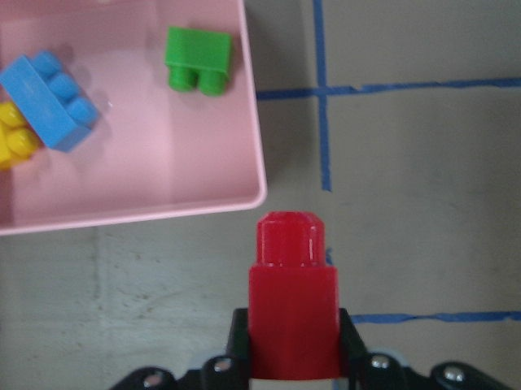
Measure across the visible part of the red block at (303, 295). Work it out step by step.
Actual size ≈ 3.2 cm
Opposite edges: (249, 296), (337, 295)
Apparent size = √((337 − 249)² + (296 − 295)²) = 88 px
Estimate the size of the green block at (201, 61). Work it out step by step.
Actual size ≈ 6.5 cm
Opposite edges: (165, 57), (230, 65)
Apparent size = √((230 − 165)² + (65 − 57)²) = 65 px
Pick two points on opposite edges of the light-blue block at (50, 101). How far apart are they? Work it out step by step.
Actual size ≈ 10.0 cm
Opposite edges: (18, 59), (80, 140)
Apparent size = √((80 − 18)² + (140 − 59)²) = 102 px
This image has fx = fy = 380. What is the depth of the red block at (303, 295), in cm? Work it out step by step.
Depth = focal length × actual size / apparent size = 380 × 3.2 / 88 = 13.8 cm
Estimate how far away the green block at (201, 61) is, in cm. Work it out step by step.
Depth = focal length × actual size / apparent size = 380 × 6.5 / 65 = 38.0 cm
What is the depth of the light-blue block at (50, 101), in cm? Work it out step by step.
Depth = focal length × actual size / apparent size = 380 × 10.0 / 102 = 37.3 cm
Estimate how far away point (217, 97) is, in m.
0.404
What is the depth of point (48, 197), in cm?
41.6
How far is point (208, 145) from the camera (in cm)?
40.4
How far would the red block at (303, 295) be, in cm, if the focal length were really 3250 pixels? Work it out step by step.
Depth = focal length × actual size / apparent size = 3250 × 3.2 / 88 = 118.2 cm
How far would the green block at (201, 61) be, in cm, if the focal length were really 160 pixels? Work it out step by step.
Depth = focal length × actual size / apparent size = 160 × 6.5 / 65 = 16.0 cm
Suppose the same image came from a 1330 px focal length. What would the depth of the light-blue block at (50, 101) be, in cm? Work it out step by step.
Depth = focal length × actual size / apparent size = 1330 × 10.0 / 102 = 130.4 cm
